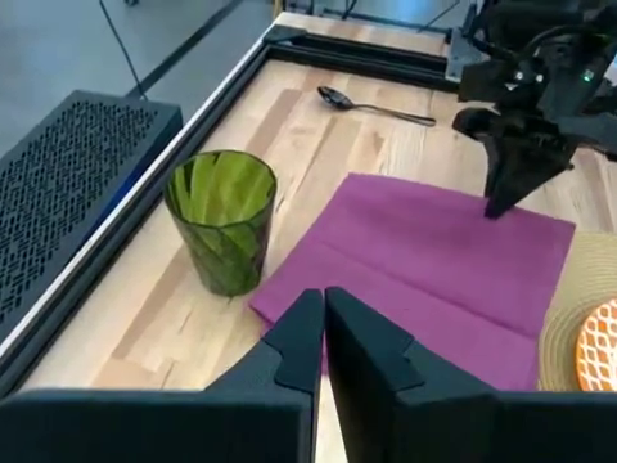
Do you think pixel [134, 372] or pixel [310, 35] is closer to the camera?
pixel [134, 372]
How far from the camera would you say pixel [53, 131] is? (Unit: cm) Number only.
76.6
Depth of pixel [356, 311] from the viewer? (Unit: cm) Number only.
8.9
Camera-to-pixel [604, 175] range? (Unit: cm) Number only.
54.4
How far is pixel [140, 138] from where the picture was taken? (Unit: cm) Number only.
76.6
